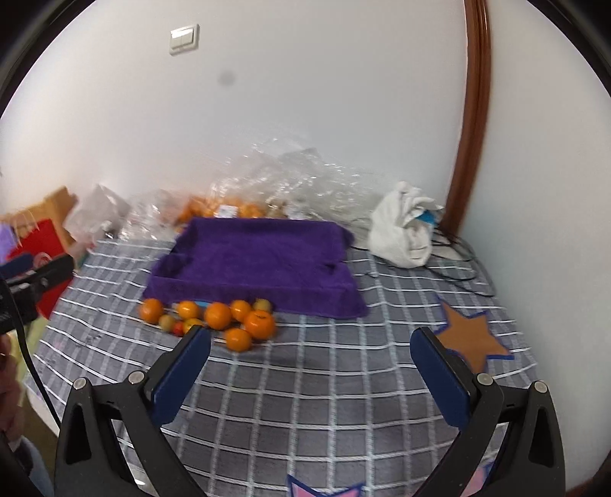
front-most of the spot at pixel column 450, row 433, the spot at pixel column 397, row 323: spot at pixel column 450, row 433
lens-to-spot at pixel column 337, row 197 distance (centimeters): 57.6
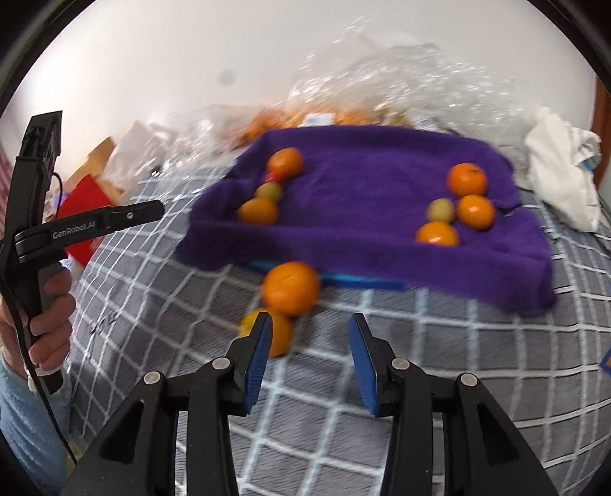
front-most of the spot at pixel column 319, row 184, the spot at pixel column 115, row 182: spot at pixel column 319, row 184
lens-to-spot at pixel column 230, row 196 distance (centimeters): 25.1
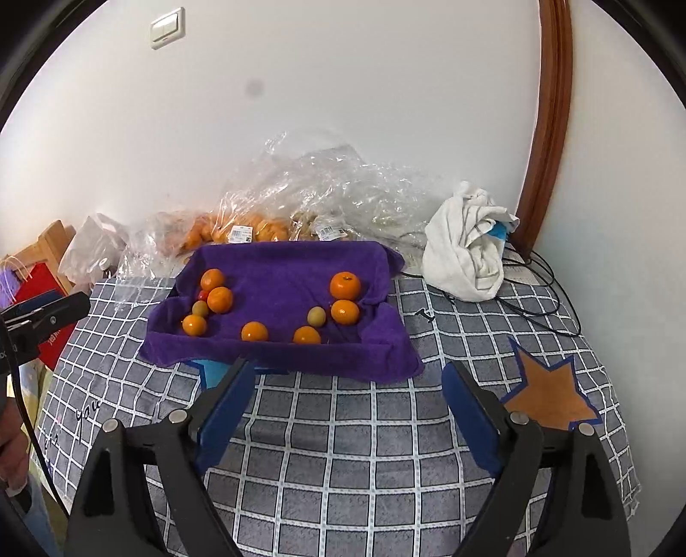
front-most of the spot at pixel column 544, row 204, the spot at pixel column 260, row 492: spot at pixel column 260, row 492
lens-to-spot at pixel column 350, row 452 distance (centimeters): 22.6
